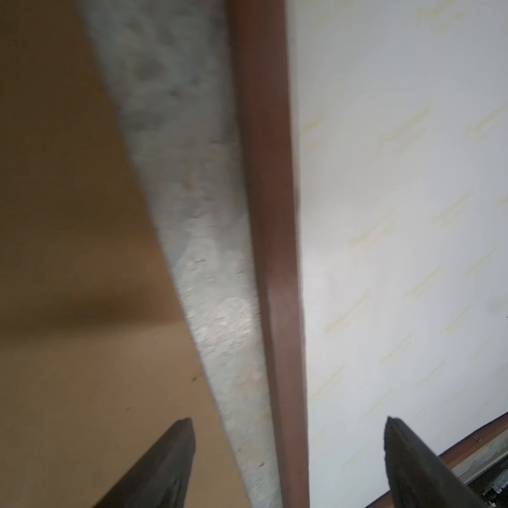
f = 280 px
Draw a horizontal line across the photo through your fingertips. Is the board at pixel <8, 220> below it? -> no
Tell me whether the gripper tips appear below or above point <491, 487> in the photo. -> above
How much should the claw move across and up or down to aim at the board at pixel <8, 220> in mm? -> left by 83 millimetres; up by 62 millimetres
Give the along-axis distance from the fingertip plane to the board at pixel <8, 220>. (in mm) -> 20 millimetres
